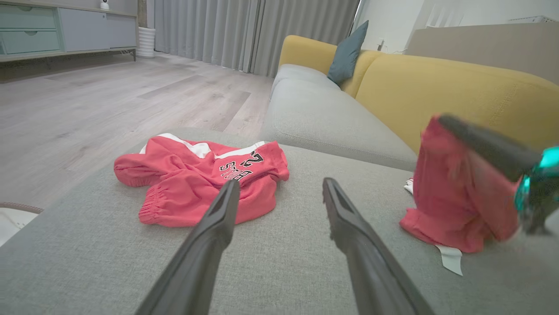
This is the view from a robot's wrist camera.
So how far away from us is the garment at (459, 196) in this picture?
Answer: 9.7 inches.
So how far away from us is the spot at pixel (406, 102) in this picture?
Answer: 38.3 inches.
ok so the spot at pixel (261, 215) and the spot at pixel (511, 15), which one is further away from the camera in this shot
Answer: The spot at pixel (511, 15).
